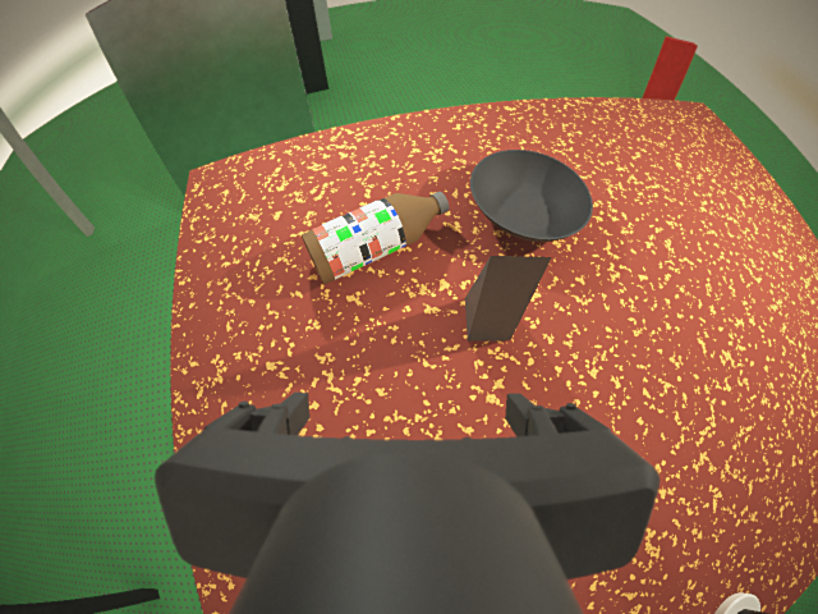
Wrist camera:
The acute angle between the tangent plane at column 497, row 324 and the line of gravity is 0 degrees.
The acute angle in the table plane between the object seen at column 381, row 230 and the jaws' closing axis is 29 degrees.
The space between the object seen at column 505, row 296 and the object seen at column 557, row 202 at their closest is 77 mm.
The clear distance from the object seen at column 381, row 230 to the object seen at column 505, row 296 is 97 mm.
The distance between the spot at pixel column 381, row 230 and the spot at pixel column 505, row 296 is 179 mm.
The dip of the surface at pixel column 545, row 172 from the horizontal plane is 53 degrees.
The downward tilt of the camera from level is 62 degrees.
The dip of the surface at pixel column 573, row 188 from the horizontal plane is 57 degrees.
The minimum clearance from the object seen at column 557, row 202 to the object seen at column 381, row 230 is 34 mm.
